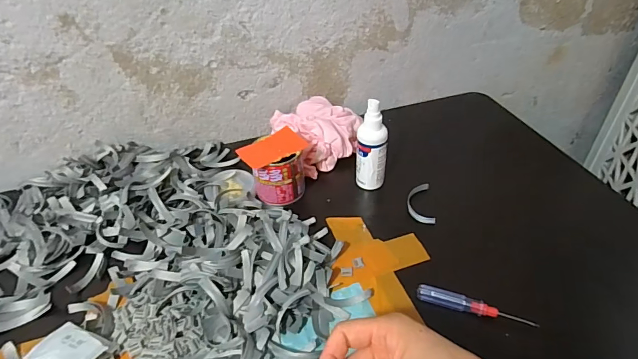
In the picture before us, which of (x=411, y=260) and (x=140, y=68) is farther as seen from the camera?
(x=140, y=68)

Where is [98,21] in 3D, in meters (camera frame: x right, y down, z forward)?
(-0.255, -0.185, 0.491)

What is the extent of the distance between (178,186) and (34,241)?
16.1 centimetres

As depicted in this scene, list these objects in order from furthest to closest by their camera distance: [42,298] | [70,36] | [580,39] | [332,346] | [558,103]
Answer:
[558,103], [580,39], [70,36], [42,298], [332,346]

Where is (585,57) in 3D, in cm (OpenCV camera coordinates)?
(58.4, -26.7, 81.1)

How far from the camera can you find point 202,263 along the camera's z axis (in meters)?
0.431

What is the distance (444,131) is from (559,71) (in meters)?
0.380

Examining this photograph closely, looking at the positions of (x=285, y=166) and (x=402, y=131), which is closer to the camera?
(x=285, y=166)

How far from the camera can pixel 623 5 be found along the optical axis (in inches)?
28.91

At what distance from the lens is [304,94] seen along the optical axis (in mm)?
638

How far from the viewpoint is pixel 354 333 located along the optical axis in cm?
30.3

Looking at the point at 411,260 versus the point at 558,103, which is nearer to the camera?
the point at 411,260

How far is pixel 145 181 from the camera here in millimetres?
532

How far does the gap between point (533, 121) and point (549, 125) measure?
0.071m

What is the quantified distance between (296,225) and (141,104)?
0.286 meters

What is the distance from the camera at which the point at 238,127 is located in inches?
25.05

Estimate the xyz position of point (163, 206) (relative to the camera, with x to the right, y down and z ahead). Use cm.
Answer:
(-18.8, 3.2, 51.2)

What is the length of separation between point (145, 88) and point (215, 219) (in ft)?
0.692

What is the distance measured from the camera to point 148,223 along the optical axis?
500mm

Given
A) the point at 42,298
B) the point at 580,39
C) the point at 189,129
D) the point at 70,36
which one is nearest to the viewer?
the point at 42,298

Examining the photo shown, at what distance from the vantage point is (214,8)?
0.521m

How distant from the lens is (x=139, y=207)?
0.507 metres

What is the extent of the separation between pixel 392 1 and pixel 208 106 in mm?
315
